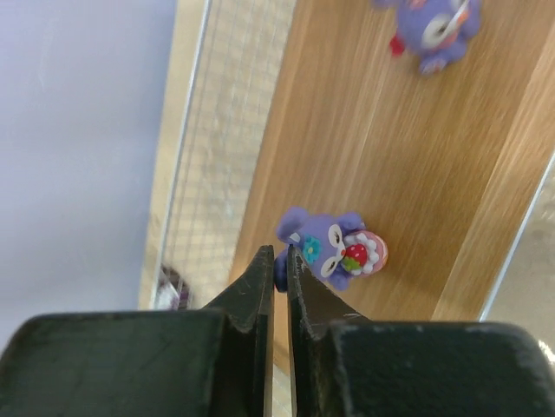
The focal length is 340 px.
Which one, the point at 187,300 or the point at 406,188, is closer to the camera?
the point at 406,188

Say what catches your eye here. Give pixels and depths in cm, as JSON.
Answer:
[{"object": "strawberry", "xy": [355, 255], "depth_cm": 18.3}]

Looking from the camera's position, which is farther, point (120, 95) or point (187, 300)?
point (120, 95)

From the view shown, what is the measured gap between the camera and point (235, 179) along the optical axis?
1.061 ft

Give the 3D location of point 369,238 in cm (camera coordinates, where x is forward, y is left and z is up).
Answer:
(19.1, -4.8, -1.4)

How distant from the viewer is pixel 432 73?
0.190 m

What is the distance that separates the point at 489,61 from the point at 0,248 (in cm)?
46.8

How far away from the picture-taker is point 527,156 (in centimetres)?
16.4

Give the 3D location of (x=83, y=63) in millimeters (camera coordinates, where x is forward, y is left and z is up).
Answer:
(370, 220, 164)

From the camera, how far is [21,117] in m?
0.346

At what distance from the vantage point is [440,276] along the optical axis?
7.46 inches

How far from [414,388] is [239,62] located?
13.12 inches

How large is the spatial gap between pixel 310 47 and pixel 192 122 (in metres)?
0.174

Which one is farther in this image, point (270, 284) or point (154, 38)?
point (154, 38)

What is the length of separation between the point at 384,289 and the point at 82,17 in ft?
1.325

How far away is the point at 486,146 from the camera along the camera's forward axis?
17.5 cm

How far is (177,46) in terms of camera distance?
0.397 metres

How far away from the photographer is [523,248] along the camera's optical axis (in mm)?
174
